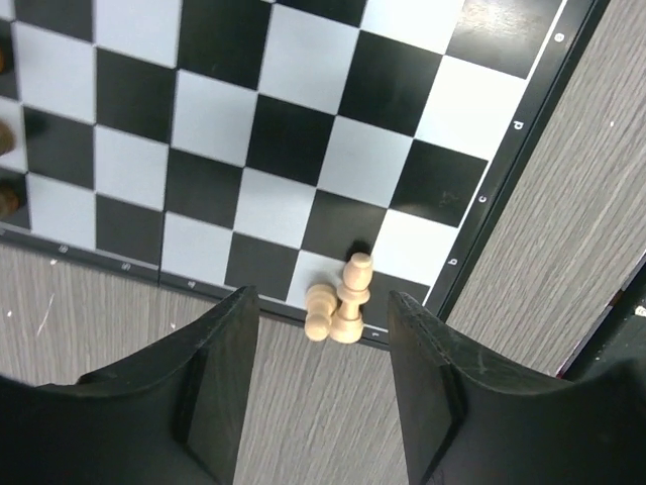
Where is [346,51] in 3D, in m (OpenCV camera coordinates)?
(0.009, -0.070, 0.158)

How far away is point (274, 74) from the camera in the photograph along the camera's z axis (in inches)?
6.51

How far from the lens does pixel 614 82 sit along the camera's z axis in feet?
0.554

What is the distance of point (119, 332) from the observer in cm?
26.0

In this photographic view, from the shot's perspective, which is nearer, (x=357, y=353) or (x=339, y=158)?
(x=339, y=158)

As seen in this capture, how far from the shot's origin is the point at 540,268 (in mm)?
211

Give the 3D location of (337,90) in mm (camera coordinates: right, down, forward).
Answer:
(6, -58, 165)

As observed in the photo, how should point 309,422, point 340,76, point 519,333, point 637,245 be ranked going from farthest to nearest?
point 309,422 > point 519,333 > point 637,245 > point 340,76

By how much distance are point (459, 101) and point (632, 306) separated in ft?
0.475

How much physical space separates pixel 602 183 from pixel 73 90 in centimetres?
22.6

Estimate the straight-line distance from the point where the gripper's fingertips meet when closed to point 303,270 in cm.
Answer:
5.8

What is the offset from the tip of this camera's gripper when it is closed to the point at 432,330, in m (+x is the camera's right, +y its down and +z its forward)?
(0.027, 0.002, -0.047)

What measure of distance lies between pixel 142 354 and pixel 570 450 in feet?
0.256

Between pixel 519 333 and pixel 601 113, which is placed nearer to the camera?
pixel 601 113

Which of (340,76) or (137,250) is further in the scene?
(137,250)

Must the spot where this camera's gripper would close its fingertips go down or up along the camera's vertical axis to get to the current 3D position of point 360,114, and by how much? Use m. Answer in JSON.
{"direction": "up", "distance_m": 0.068}

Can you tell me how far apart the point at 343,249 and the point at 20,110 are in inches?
5.87

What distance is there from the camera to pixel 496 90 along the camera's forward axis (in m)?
0.159

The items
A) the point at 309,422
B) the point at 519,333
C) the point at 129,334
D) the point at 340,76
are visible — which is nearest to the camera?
the point at 340,76

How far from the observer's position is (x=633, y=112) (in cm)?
17.3

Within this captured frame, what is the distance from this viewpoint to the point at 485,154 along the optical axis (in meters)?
0.171

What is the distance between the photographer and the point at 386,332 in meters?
0.218

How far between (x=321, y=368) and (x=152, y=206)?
0.132 m

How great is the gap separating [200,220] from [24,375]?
19.3 centimetres

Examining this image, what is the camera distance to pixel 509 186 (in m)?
0.177

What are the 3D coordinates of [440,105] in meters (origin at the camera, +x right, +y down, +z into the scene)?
(0.044, -0.052, 0.164)

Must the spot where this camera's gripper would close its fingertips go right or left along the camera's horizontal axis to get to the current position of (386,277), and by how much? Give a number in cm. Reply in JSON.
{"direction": "right", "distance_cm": 3.0}
